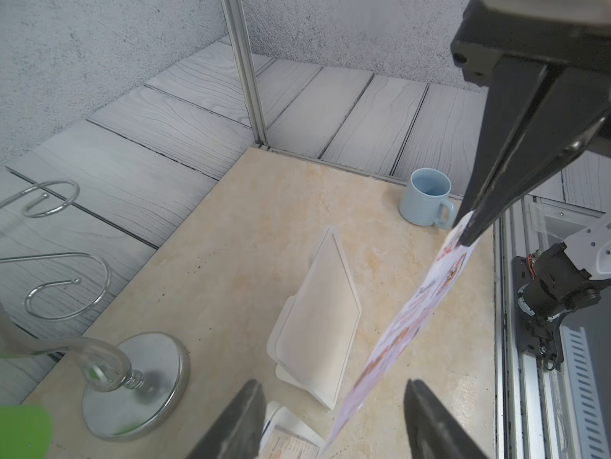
checking depth order, the point at (446, 327) or the point at (311, 345) nearer the camera? point at (311, 345)
What's the length of the vector from the point at (38, 92) to the point at (446, 327) in millimetres? Digits only. 702
What's nearer the camera in this picture, the point at (574, 355) or the point at (504, 105)? point at (504, 105)
Depth estimate for the point at (242, 357), please. Use millimetres. Digits only. 435
I want to know how far the point at (38, 92) is from the camera. Use millimetres. Digits only. 386
